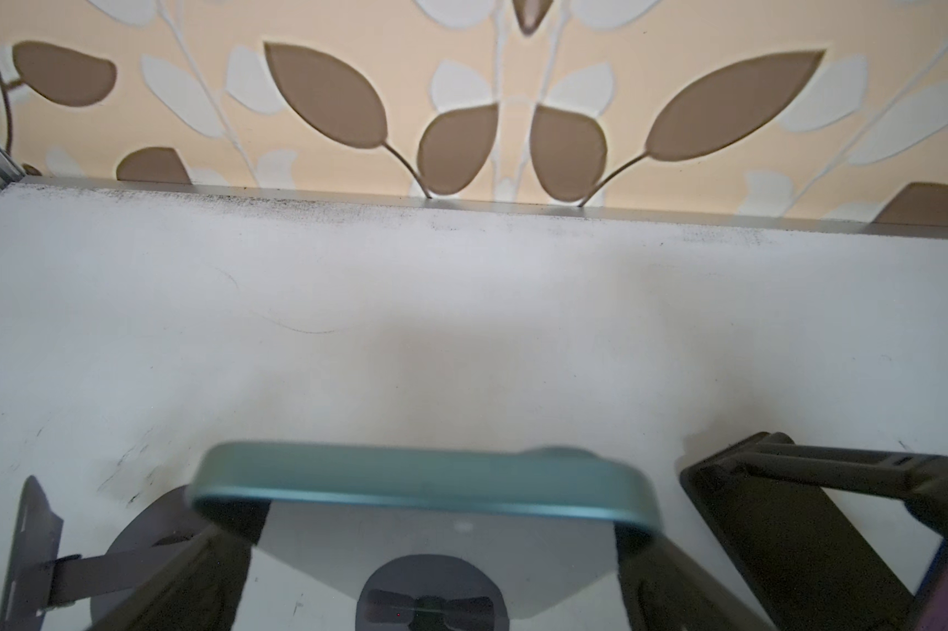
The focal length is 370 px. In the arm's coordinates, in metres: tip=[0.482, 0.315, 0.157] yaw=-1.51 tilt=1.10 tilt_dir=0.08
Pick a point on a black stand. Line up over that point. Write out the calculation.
Black stand: pixel (828, 591)
Where the gripper would land: (427, 531)
Error right in the image ~ 0.205 m
Error up in the image ~ -0.011 m
Image right, in the arm's axes = (cos(yaw), sin(yaw)) = (cos(-1.51), sin(-1.51)) = (0.061, -0.998)
Image up, in the arm's axes = (-sin(yaw), cos(yaw)) = (0.998, 0.061)
Move = error right * image right + error up * image up = 0.205 * (0.061, -0.998) + (-0.011) * (0.998, 0.061) = (0.002, -0.205) m
Target = tip + move = (0.482, 0.315) + (0.002, -0.205) = (0.484, 0.110) m
Distance to move = sqrt(0.002**2 + (-0.205)**2) = 0.205 m
Lined up to begin with (within 0.02 m)? 0.205 >= 0.02, so no
